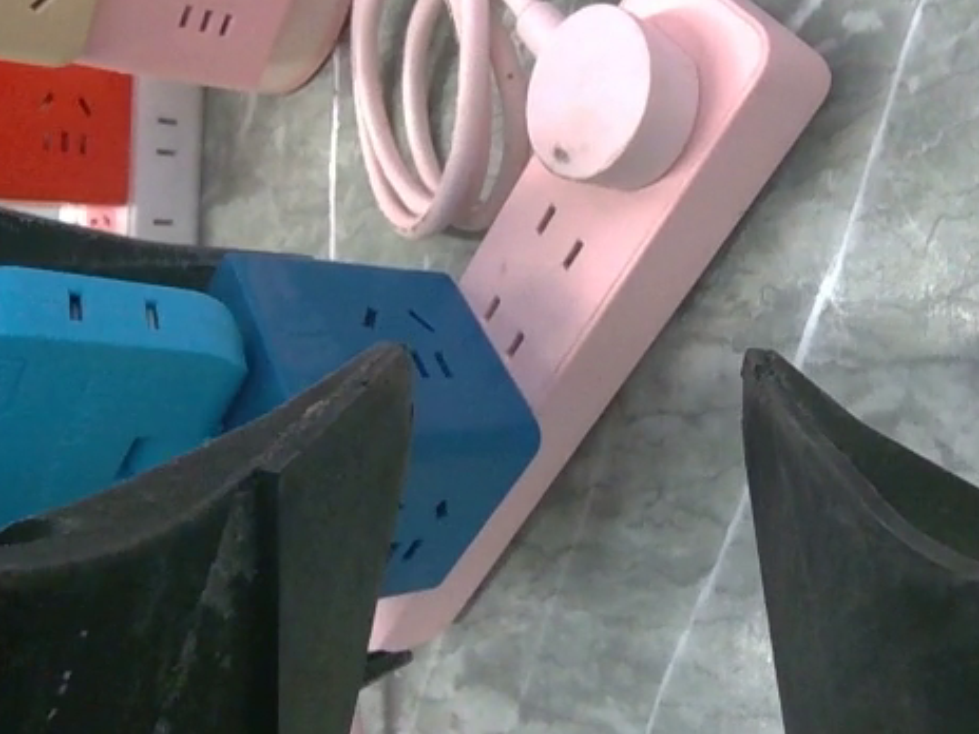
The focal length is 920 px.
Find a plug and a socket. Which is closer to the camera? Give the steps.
Plug: pixel (62, 380), depth ≈ 15.3 cm
Socket: pixel (589, 262), depth ≈ 20.3 cm
Depths: 15.3 < 20.3
Answer: plug
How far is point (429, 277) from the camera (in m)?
0.218
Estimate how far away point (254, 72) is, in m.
0.302
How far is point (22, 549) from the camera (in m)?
0.067
